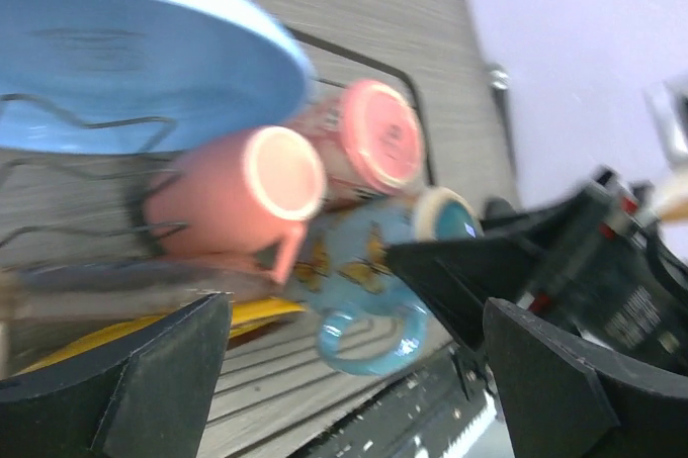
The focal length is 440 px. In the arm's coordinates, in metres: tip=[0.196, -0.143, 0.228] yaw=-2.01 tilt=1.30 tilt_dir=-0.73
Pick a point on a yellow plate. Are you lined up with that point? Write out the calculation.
Yellow plate: pixel (253, 313)
Going straight down, the gripper lands at: (127, 339)
Error right in the picture ≈ 0.012 m
Error up in the picture ≈ 0.005 m
Picture right, in the arm's axes = (cos(yaw), sin(yaw)) = (cos(-2.01), sin(-2.01)) = (-0.425, -0.905)
Picture up, in the arm's axes = (-sin(yaw), cos(yaw)) = (0.905, -0.425)
Move = error right × picture right + error up × picture up = 0.012 × (-0.425, -0.905) + 0.005 × (0.905, -0.425) = (-0.001, -0.013) m
Target = tip + move = (0.196, -0.143) + (-0.001, -0.013) = (0.195, -0.156) m
Length of the move = √((-0.001)² + (-0.013)²) = 0.013 m
Lined up (within 0.02 m)? 0.013 < 0.02, so yes
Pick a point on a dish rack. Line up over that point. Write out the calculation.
Dish rack: pixel (57, 202)
Going straight down, the gripper lands at: (127, 339)
Error right in the picture ≈ -0.056 m
Error up in the picture ≈ 0.082 m
Picture right, in the arm's axes = (cos(yaw), sin(yaw)) = (cos(-2.01), sin(-2.01)) = (-0.425, -0.905)
Picture up, in the arm's axes = (-sin(yaw), cos(yaw)) = (0.905, -0.425)
Move = error right × picture right + error up × picture up = -0.056 × (-0.425, -0.905) + 0.082 × (0.905, -0.425) = (0.098, 0.016) m
Target = tip + move = (0.196, -0.143) + (0.098, 0.016) = (0.294, -0.127) m
Length of the move = √(0.098² + 0.016²) = 0.099 m
Lined up before moving (within 0.02 m)? 0.099 ≥ 0.02, so no
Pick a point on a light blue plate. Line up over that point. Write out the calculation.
Light blue plate: pixel (193, 61)
Going straight down, the gripper lands at: (127, 339)
Error right in the picture ≈ -0.027 m (measured in the arm's xy plane; from this camera angle, the point appears right of the landing spot)
Error up in the picture ≈ 0.140 m
Picture right, in the arm's axes = (cos(yaw), sin(yaw)) = (cos(-2.01), sin(-2.01)) = (-0.425, -0.905)
Picture up, in the arm's axes = (-sin(yaw), cos(yaw)) = (0.905, -0.425)
Move = error right × picture right + error up × picture up = -0.027 × (-0.425, -0.905) + 0.140 × (0.905, -0.425) = (0.138, -0.035) m
Target = tip + move = (0.196, -0.143) + (0.138, -0.035) = (0.334, -0.178) m
Length of the move = √(0.138² + (-0.035)²) = 0.142 m
Lined up before moving (within 0.02 m)? 0.142 ≥ 0.02, so no
